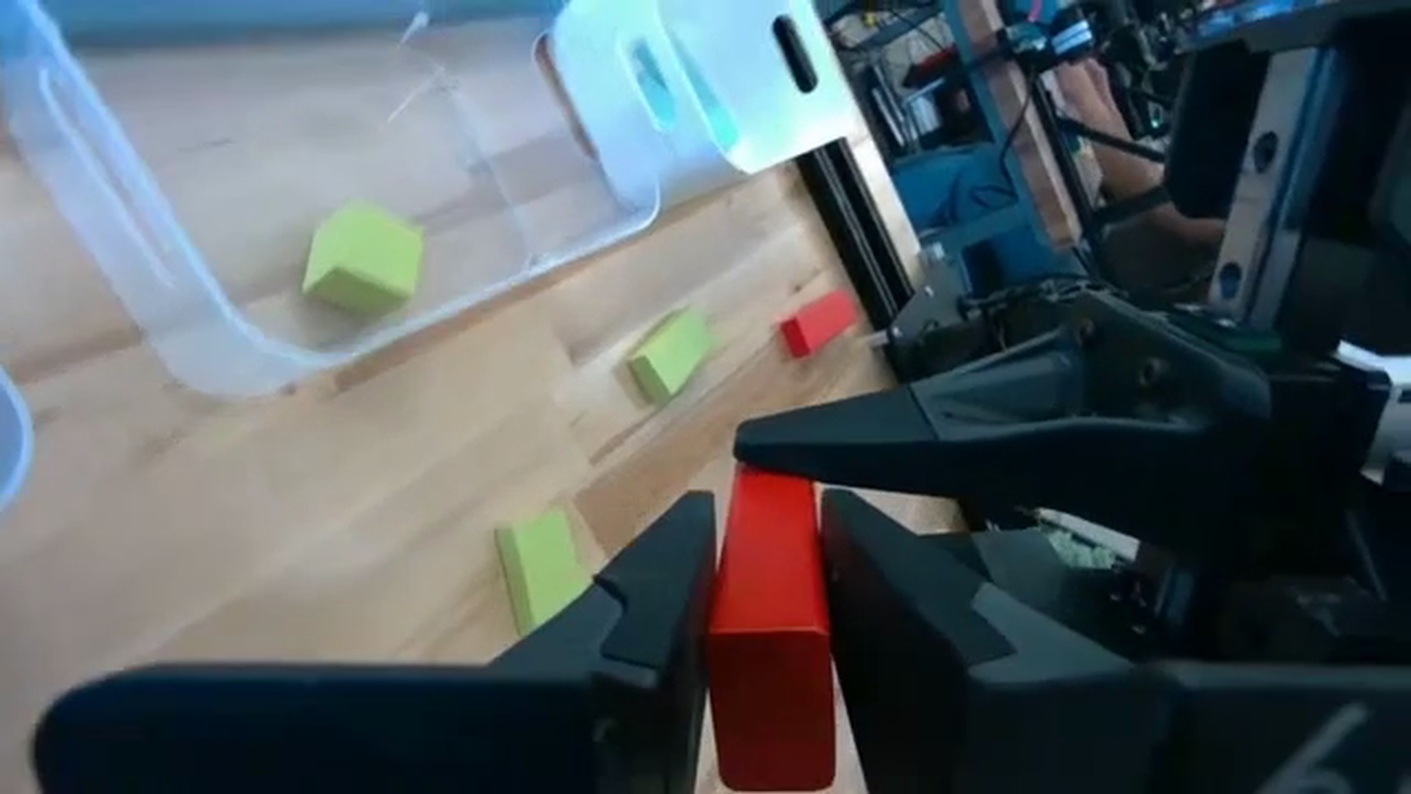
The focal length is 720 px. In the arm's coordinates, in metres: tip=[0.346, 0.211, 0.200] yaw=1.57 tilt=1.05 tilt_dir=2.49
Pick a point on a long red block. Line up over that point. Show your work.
Long red block: at (768, 629)
Going straight down, the gripper lands at: (776, 527)
Gap right in the picture ≈ -0.020 m
Gap up in the picture ≈ -0.018 m
Picture right, in the arm's axes = (cos(yaw), sin(yaw)) = (cos(1.57), sin(1.57)) = (0.001, 1.000)
Picture up, in the arm's axes = (-sin(yaw), cos(yaw)) = (-1.000, 0.001)
Move = gap right × picture right + gap up × picture up = -0.020 × (0.001, 1.000) + (-0.018) × (-1.000, 0.001) = (0.018, -0.020) m
Goal = tip + move = (0.346, 0.211) + (0.018, -0.020) = (0.364, 0.191) m
Distance to move = √(0.018² + (-0.020)²) = 0.027 m
Lined up before the move (within 0.02 m)? 0.027 ≥ 0.02, so no
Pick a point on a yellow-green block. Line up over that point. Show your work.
Yellow-green block: at (362, 252)
Going straight down, the gripper lands at: (776, 527)
Gap right in the picture ≈ -0.016 m
Gap up in the picture ≈ 0.129 m
Picture right, in the arm's axes = (cos(yaw), sin(yaw)) = (cos(1.57), sin(1.57)) = (0.001, 1.000)
Picture up, in the arm's axes = (-sin(yaw), cos(yaw)) = (-1.000, 0.001)
Move = gap right × picture right + gap up × picture up = -0.016 × (0.001, 1.000) + 0.129 × (-1.000, 0.001) = (-0.129, -0.016) m
Goal = tip + move = (0.346, 0.211) + (-0.129, -0.016) = (0.217, 0.195) m
Distance to move = √((-0.129)² + (-0.016)²) = 0.130 m
Lined up before the move (within 0.02 m)? 0.130 ≥ 0.02, so no
